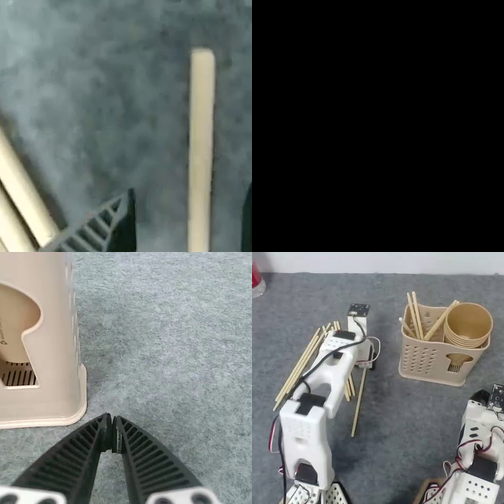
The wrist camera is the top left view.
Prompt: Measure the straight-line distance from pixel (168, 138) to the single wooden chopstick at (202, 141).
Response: Going straight from pixel (168, 138) to the single wooden chopstick at (202, 141) covers 0.009 m.

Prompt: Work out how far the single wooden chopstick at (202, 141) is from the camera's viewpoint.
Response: Looking through the camera, the single wooden chopstick at (202, 141) is about 0.121 m away.

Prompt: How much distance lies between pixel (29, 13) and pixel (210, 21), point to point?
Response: Measured point to point, pixel (29, 13) and pixel (210, 21) are 0.043 m apart.

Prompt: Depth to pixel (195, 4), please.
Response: The z-distance from the camera to pixel (195, 4) is 0.111 m.

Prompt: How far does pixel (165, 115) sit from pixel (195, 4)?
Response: Taking depth into account, pixel (195, 4) and pixel (165, 115) are 0.029 m apart.

